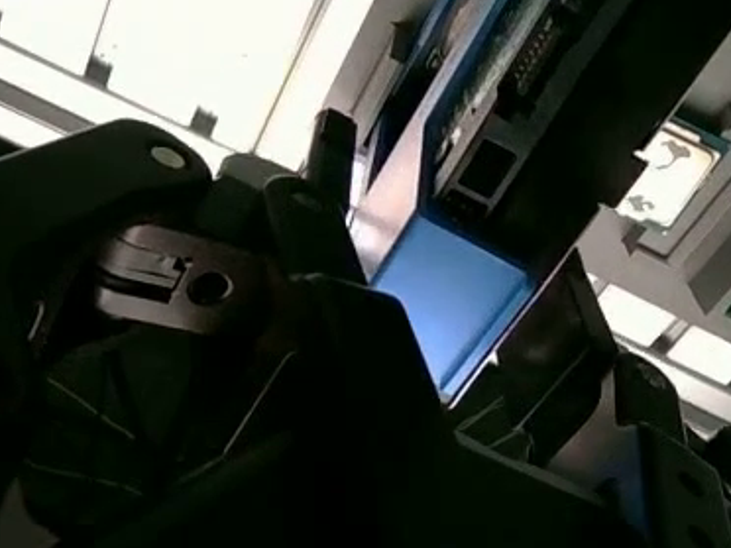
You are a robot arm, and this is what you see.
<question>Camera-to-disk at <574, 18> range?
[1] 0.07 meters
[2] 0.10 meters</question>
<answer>[2] 0.10 meters</answer>
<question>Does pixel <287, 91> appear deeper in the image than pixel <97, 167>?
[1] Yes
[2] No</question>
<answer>[1] Yes</answer>
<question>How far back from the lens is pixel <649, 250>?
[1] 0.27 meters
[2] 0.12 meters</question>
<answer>[1] 0.27 meters</answer>
